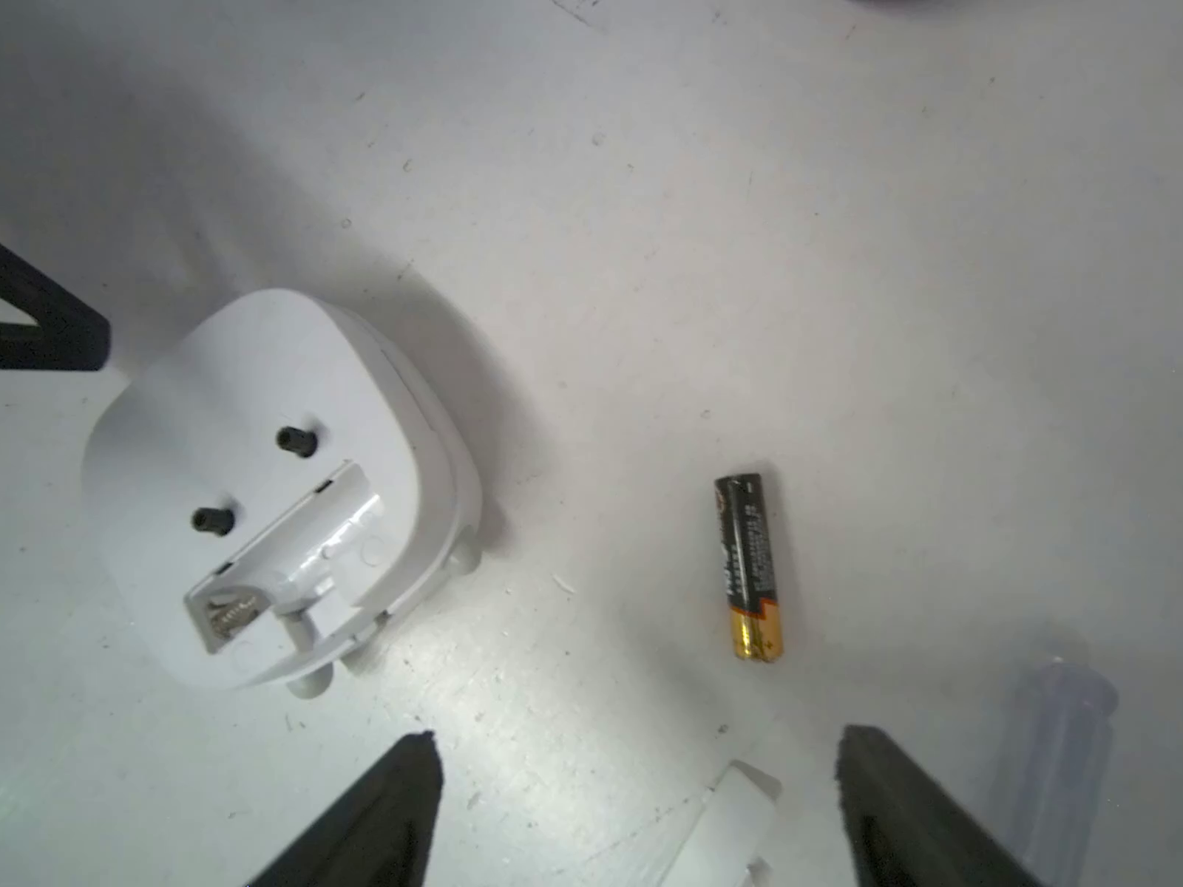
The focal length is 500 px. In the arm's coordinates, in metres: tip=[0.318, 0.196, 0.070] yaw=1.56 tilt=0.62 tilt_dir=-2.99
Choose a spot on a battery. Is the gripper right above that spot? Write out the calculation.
Battery: pixel (750, 567)
Where the gripper would land: (625, 663)
Gap right in the picture ≈ 0.036 m
Gap up in the picture ≈ 0.028 m
Picture right, in the arm's axes = (cos(yaw), sin(yaw)) = (cos(1.56), sin(1.56)) = (0.011, 1.000)
Picture up, in the arm's axes = (-sin(yaw), cos(yaw)) = (-1.000, 0.011)
Move = gap right · picture right + gap up · picture up = 0.036 · (0.011, 1.000) + 0.028 · (-1.000, 0.011) = (-0.028, 0.036) m
New position = tip + move = (0.318, 0.196) + (-0.028, 0.036) = (0.290, 0.232) m
Distance to move = √((-0.028)² + 0.036²) = 0.046 m
Lined up (within 0.02 m)? 0.046 ≥ 0.02, so no
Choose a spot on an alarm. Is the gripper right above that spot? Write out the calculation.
Alarm: pixel (262, 491)
Where the gripper would land: (625, 663)
Gap right in the picture ≈ -0.094 m
Gap up in the picture ≈ 0.046 m
Picture right, in the arm's axes = (cos(yaw), sin(yaw)) = (cos(1.56), sin(1.56)) = (0.011, 1.000)
Picture up, in the arm's axes = (-sin(yaw), cos(yaw)) = (-1.000, 0.011)
Move = gap right · picture right + gap up · picture up = -0.094 · (0.011, 1.000) + 0.046 · (-1.000, 0.011) = (-0.047, -0.093) m
New position = tip + move = (0.318, 0.196) + (-0.047, -0.093) = (0.271, 0.103) m
Distance to move = √((-0.047)² + (-0.093)²) = 0.104 m
Lined up (within 0.02 m)? 0.104 ≥ 0.02, so no
